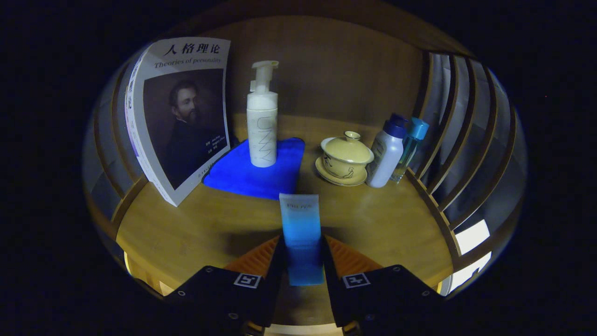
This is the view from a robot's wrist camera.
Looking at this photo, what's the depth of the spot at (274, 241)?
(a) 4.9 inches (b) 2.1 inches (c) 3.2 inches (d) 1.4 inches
(a)
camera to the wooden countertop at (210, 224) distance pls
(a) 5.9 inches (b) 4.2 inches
(a)
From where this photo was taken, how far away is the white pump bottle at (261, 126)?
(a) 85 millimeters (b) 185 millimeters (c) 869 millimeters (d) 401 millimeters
(b)
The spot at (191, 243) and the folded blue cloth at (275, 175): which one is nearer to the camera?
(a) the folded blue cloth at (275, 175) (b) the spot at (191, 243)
(b)
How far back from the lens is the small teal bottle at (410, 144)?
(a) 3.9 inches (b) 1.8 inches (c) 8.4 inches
(c)
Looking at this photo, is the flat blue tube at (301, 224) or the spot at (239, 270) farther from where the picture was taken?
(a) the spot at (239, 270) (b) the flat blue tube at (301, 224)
(b)
